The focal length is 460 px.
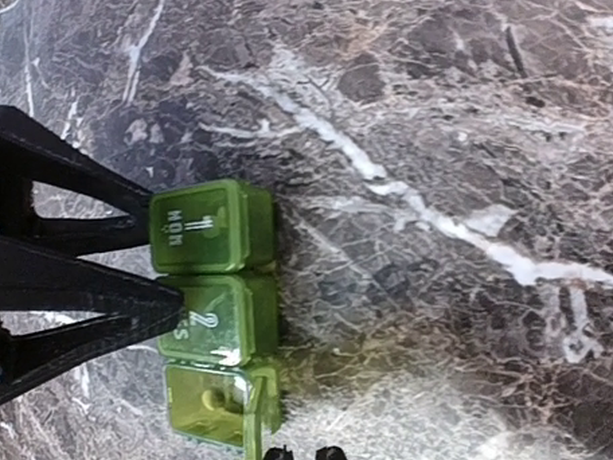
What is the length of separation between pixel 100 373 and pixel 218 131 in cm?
13.8

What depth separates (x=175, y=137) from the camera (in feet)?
0.607

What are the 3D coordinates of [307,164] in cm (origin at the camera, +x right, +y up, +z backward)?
(0.0, 2.1, -15.1)

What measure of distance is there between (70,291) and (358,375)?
0.089 meters

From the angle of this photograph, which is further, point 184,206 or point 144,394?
point 144,394

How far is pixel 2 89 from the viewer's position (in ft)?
0.976

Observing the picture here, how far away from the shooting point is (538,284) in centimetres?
11.3

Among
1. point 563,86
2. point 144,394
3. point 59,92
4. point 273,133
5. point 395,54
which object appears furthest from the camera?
point 59,92

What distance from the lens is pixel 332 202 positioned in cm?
14.6

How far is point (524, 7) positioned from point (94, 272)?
14.6 centimetres

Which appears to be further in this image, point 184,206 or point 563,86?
point 184,206

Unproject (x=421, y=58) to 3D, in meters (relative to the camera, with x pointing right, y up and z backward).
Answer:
(0.035, 0.052, -0.131)

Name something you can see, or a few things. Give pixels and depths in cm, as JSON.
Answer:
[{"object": "small yellowish pill", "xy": [210, 400], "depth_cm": 14.6}]

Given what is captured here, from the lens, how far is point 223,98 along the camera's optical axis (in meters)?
0.171

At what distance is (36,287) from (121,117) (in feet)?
0.400

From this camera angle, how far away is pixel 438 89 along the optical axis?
128 millimetres

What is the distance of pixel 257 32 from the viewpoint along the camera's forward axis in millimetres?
164

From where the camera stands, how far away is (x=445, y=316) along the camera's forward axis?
12.6 cm
